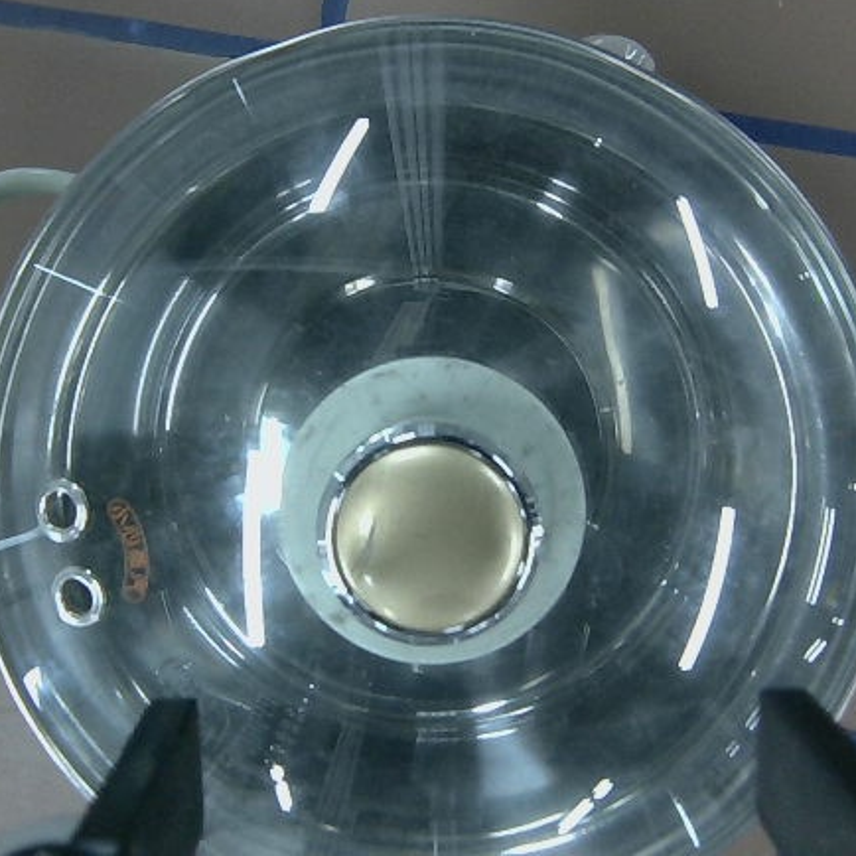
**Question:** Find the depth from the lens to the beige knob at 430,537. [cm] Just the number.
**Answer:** 17.8

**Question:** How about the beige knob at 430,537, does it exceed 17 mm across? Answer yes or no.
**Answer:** yes

